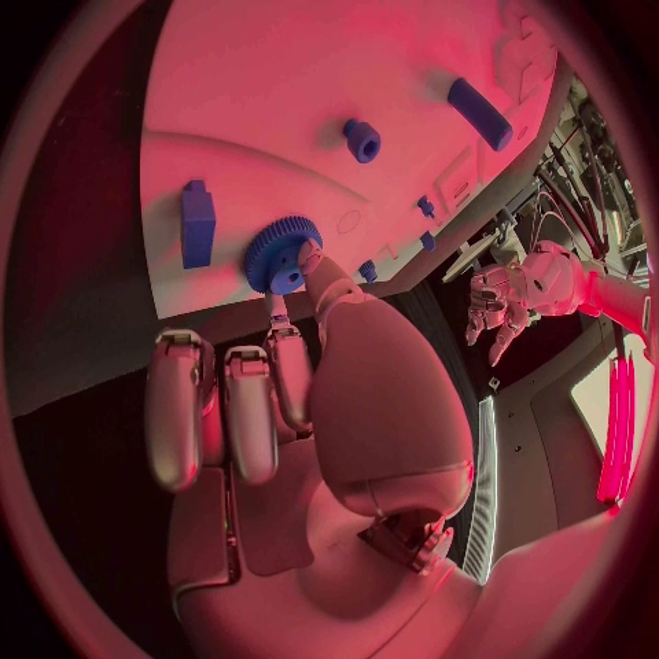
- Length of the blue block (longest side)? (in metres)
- About 0.031 metres.
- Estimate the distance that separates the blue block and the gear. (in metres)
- About 0.063 metres.
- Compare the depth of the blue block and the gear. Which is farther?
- The gear.
